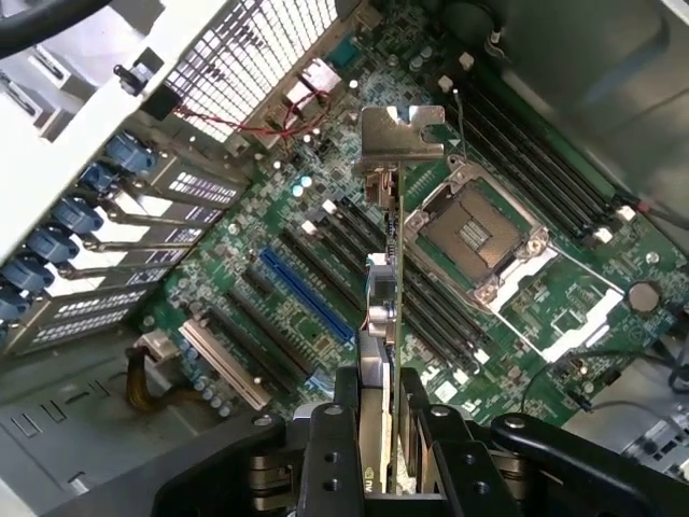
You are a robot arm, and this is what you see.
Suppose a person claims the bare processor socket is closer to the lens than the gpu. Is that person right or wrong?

Wrong.

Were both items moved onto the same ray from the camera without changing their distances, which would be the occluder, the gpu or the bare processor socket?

The gpu.

